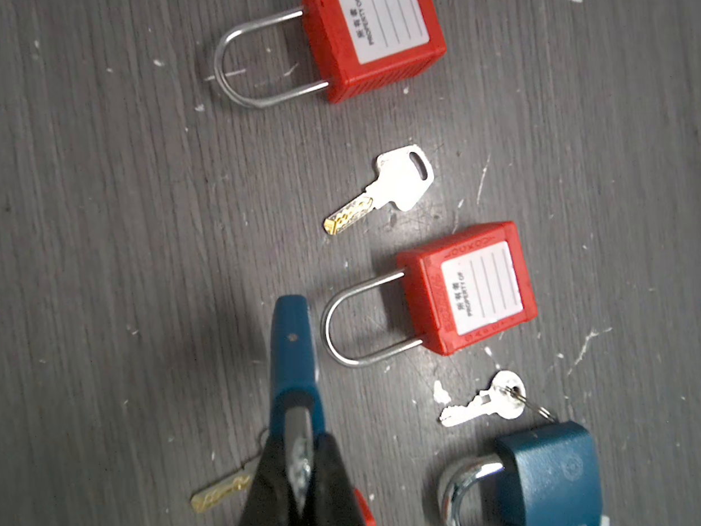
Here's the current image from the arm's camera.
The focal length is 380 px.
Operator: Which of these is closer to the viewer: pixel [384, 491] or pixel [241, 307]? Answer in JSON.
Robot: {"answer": "pixel [241, 307]"}
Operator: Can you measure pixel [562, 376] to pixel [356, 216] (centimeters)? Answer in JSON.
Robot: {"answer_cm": 12.3}
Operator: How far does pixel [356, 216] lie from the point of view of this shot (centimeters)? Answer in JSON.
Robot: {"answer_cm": 15.8}
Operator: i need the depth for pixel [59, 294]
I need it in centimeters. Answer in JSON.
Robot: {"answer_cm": 12.4}
